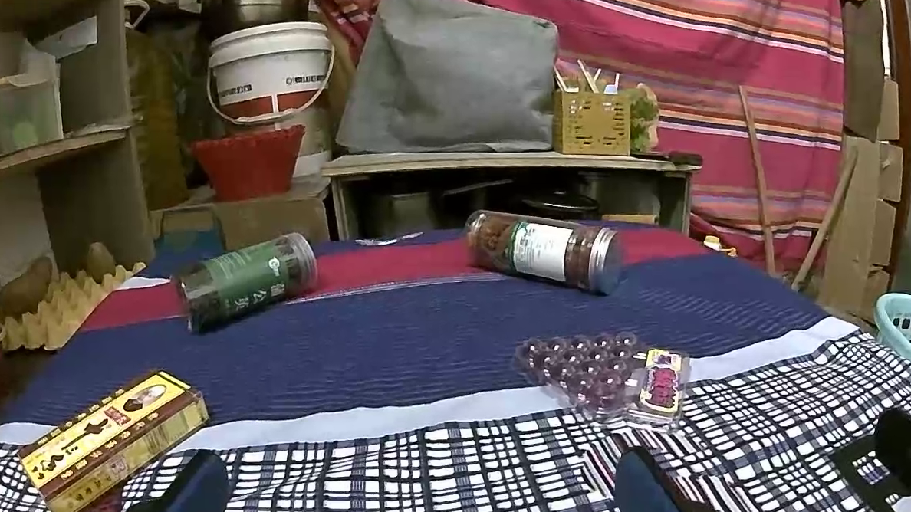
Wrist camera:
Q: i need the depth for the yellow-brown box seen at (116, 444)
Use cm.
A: 21.5 centimeters
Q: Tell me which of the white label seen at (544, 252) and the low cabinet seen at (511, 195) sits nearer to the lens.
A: the white label
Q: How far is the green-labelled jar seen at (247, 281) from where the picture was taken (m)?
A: 0.391 meters
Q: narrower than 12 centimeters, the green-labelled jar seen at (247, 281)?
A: yes
